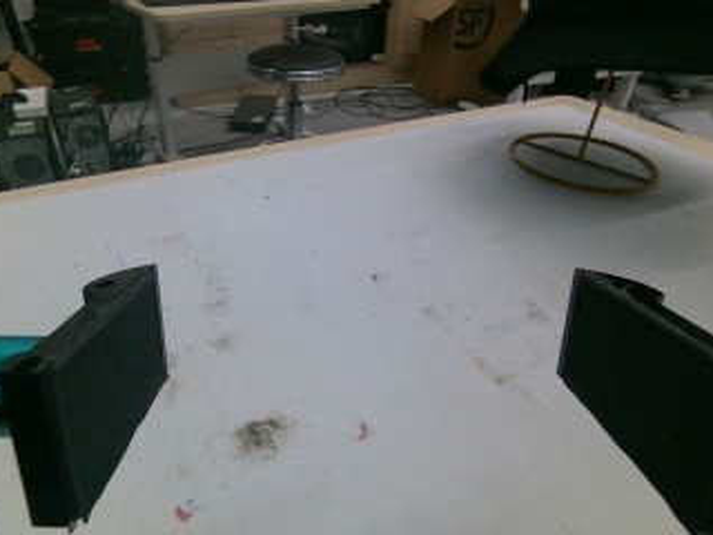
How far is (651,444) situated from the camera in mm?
79

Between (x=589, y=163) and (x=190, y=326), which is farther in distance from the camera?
(x=589, y=163)

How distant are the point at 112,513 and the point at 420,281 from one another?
24.9 centimetres

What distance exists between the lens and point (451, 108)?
9.164 feet

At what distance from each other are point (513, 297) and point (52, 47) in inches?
109.83

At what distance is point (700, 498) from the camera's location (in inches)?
2.74

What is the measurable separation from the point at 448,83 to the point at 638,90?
4.304ft

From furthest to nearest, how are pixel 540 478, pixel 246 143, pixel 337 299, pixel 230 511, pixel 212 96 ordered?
pixel 212 96, pixel 246 143, pixel 337 299, pixel 540 478, pixel 230 511

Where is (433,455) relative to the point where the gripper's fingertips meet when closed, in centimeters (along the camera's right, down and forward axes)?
(4.0, 9.1, 14.2)

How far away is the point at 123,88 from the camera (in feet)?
8.13

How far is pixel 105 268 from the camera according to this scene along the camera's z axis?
363 mm

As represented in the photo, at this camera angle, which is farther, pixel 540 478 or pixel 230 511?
pixel 540 478

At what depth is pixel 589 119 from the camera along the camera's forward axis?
70.3cm

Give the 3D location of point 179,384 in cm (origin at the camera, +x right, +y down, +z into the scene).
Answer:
(-10.5, 7.0, 27.9)

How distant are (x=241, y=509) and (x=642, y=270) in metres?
0.35

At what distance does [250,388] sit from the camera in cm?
28.1

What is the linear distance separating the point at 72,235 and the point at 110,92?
251.3cm

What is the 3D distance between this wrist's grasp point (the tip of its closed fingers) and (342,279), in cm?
25.6

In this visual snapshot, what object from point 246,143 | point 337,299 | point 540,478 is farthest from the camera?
point 246,143

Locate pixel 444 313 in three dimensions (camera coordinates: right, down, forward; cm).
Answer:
(6.1, 3.2, 34.8)

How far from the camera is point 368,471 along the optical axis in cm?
24.6

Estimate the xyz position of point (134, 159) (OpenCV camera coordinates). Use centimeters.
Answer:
(-92.8, -45.2, 194.7)

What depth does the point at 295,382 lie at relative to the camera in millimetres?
288

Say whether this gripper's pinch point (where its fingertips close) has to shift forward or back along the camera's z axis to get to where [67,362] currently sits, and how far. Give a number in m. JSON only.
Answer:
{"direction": "back", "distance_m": 0.053}

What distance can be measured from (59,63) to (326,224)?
8.651ft

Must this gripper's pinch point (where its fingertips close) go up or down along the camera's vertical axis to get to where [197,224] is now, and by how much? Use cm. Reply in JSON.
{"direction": "up", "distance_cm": 4.6}

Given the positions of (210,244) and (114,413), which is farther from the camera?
(210,244)
